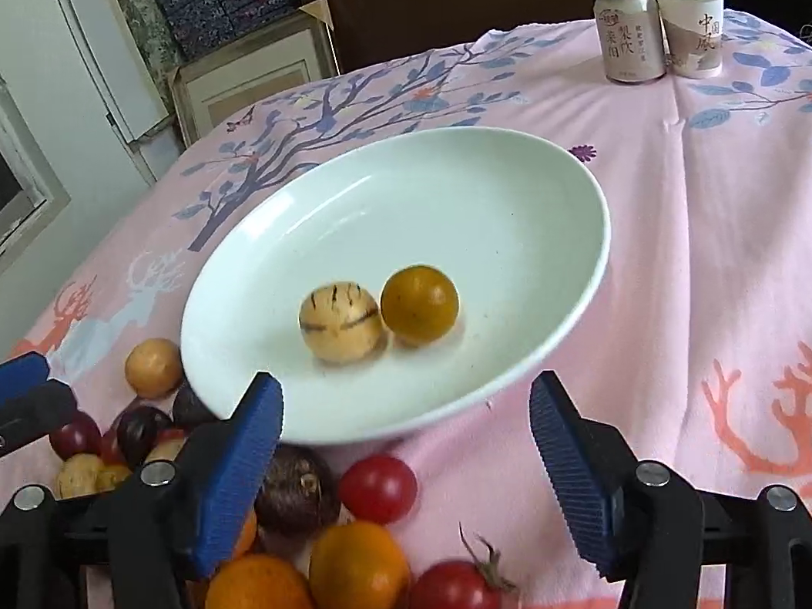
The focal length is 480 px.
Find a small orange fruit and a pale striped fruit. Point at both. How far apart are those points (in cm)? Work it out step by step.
Small orange fruit: pixel (418, 305), depth ≈ 21.5 cm
Pale striped fruit: pixel (341, 324), depth ≈ 23.3 cm
Difference in the image plane ≈ 3.9 cm
Depth difference = 23.3 - 21.5 = 1.8 cm
Distance = sqrt(difference in the image plane^2 + depth difference^2) = sqrt(3.9^2 + 1.8^2) = 4.3 cm
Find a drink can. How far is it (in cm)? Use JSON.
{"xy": [628, 32], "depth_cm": 36.8}
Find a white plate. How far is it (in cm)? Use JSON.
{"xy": [481, 188], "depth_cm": 32.0}
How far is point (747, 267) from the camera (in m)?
0.193
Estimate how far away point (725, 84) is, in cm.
33.8
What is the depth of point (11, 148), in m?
1.036
